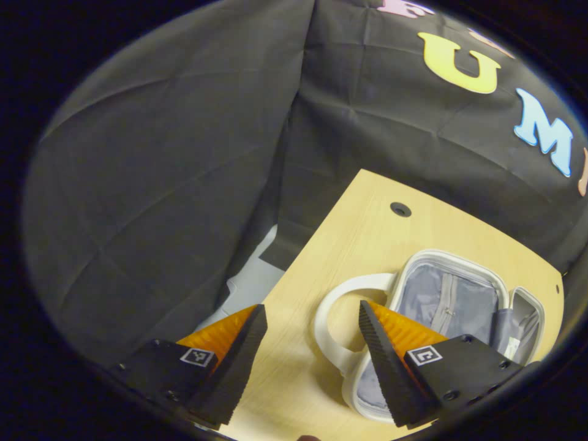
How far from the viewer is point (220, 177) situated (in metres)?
0.636

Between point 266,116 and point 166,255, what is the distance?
68.4cm

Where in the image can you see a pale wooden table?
[313,380]

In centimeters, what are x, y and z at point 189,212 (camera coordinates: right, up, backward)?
(-33.9, 3.2, -57.2)

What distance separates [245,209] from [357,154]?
572 mm

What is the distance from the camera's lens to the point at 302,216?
1151 millimetres

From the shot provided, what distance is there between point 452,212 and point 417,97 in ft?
1.761

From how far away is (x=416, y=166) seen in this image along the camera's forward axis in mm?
683

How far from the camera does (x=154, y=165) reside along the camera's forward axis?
0.390 metres

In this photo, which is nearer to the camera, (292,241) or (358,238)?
(358,238)

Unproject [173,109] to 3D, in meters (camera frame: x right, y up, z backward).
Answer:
(-0.313, 0.317, -0.346)

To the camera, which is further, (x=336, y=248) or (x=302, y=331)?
(x=336, y=248)

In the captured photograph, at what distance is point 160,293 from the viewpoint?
53.9 centimetres

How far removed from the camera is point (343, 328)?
0.798 ft

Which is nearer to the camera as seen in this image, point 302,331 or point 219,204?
point 302,331

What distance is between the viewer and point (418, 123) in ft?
1.898

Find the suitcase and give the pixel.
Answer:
[447, 300]

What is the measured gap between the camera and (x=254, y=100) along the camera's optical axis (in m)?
0.572

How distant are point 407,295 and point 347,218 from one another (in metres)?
0.233
